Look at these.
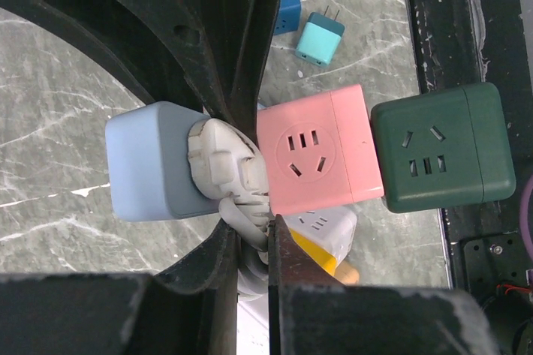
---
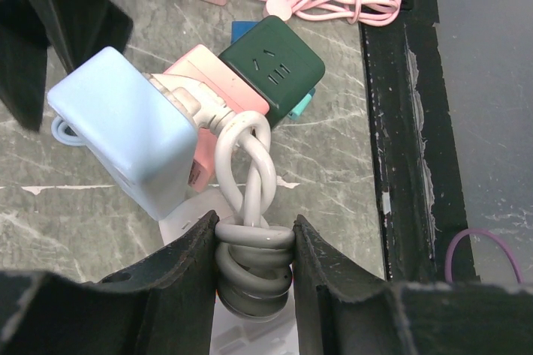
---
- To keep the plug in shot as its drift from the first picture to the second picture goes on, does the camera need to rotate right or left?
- Left.
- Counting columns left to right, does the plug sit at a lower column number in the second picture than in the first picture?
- Yes.
